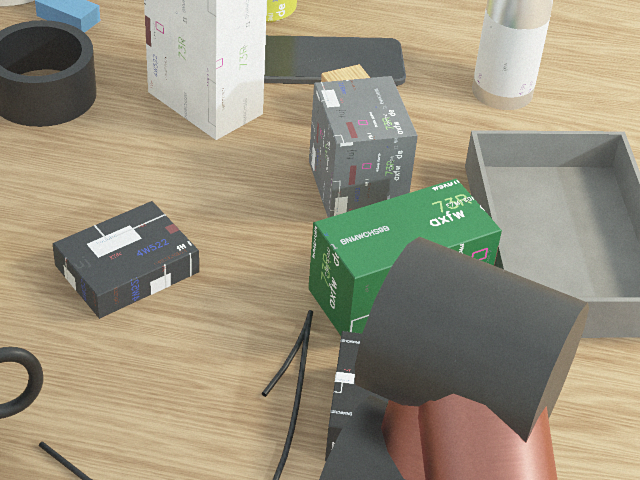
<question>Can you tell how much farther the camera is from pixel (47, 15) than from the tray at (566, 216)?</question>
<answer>~16.6 centimeters</answer>
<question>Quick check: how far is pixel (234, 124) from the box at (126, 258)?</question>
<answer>~20.9 centimeters</answer>
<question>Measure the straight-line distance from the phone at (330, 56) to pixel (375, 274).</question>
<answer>~36.1 centimeters</answer>
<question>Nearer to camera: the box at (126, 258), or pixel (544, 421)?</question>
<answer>pixel (544, 421)</answer>
